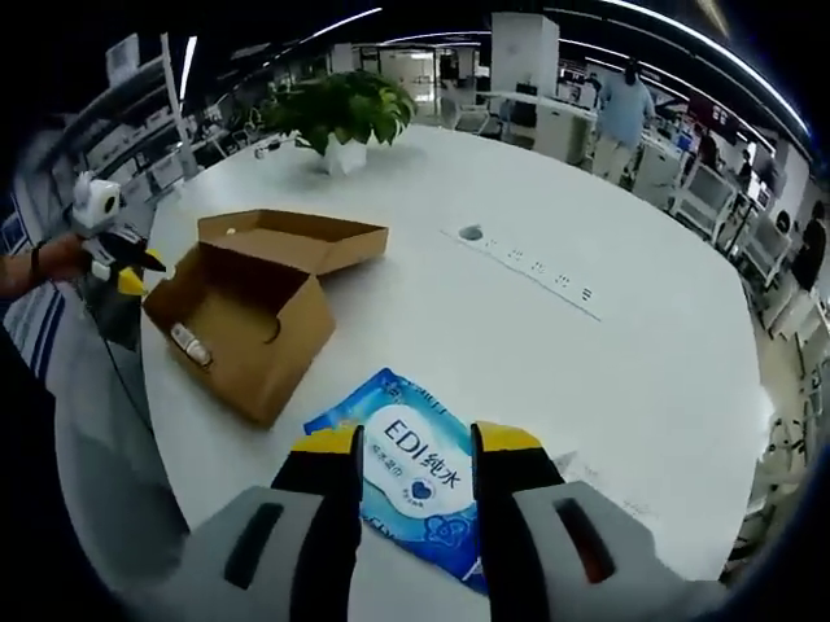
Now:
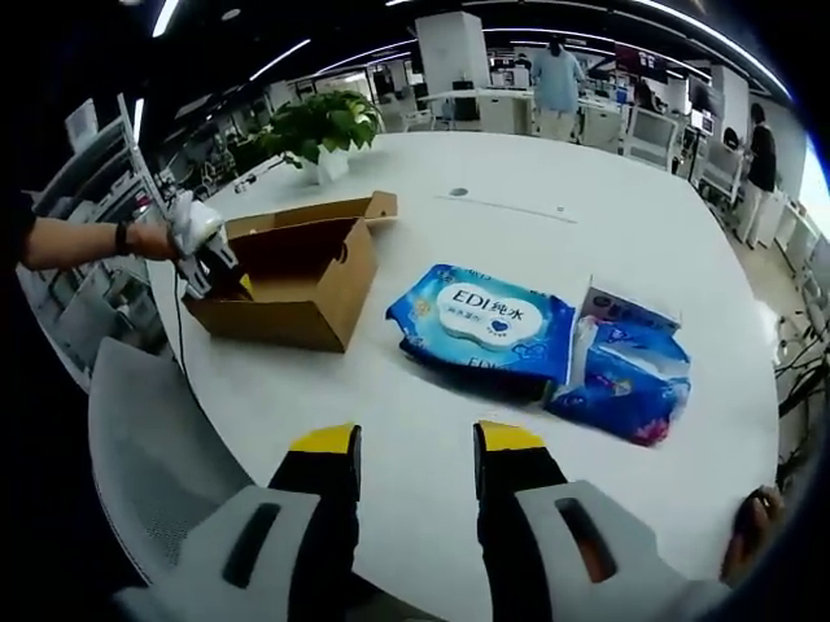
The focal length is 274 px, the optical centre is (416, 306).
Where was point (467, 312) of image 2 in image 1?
[390, 460]
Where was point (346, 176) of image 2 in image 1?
[363, 171]
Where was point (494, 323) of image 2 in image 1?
[416, 485]
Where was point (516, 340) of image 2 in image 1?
[434, 514]
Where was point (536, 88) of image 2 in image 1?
[600, 112]
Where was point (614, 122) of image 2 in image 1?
[670, 167]
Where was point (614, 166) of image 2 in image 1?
[666, 235]
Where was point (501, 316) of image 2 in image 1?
[429, 477]
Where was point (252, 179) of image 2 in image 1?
[274, 145]
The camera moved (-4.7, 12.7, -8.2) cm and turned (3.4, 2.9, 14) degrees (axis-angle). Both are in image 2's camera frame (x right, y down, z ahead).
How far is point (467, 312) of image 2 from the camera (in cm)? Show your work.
In image 1: (390, 460)
Lens distortion: too large to triangulate
Depth ≈ 26.4 cm
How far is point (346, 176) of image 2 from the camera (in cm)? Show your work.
In image 1: (363, 171)
Lens distortion: too large to triangulate
Depth ≈ 74.4 cm
